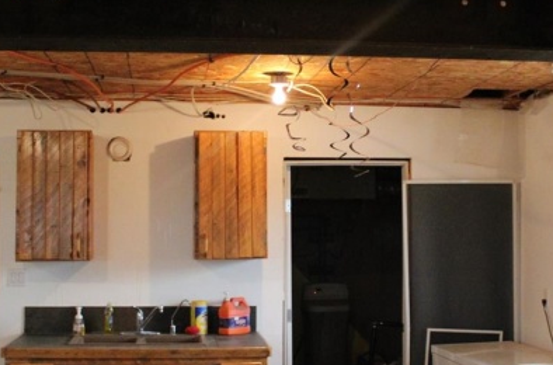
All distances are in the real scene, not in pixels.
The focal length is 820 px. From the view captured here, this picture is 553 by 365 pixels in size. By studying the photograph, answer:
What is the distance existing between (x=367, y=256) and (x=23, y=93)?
373 cm

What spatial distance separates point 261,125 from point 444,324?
5.92ft

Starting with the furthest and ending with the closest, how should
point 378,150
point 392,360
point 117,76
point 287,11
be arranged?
point 392,360 → point 378,150 → point 117,76 → point 287,11

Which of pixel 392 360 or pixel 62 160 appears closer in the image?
pixel 62 160

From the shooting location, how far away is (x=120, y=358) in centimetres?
476

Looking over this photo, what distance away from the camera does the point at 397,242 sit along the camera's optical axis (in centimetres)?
750

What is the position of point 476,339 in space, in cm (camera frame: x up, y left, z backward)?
(-105, -134, -547)

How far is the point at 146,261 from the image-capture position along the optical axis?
540 centimetres

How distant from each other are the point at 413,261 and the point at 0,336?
270cm

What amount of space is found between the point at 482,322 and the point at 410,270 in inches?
23.4

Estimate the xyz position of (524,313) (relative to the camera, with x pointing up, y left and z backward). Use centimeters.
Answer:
(-88, -166, -545)

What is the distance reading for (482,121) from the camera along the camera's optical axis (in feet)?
18.4

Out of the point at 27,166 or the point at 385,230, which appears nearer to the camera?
the point at 27,166

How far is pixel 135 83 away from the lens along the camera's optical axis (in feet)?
16.2

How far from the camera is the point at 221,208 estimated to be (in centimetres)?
523

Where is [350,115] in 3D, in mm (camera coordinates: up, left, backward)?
(450, -499, -5536)

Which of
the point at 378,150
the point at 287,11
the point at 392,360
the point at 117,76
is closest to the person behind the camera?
the point at 287,11

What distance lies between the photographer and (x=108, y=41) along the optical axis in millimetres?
2495

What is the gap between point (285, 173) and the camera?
5538 mm

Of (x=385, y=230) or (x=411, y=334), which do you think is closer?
(x=411, y=334)

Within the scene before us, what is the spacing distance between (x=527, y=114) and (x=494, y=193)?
1.89 feet

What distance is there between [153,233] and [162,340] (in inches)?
28.6

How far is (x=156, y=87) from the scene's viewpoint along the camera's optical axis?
5.04 m
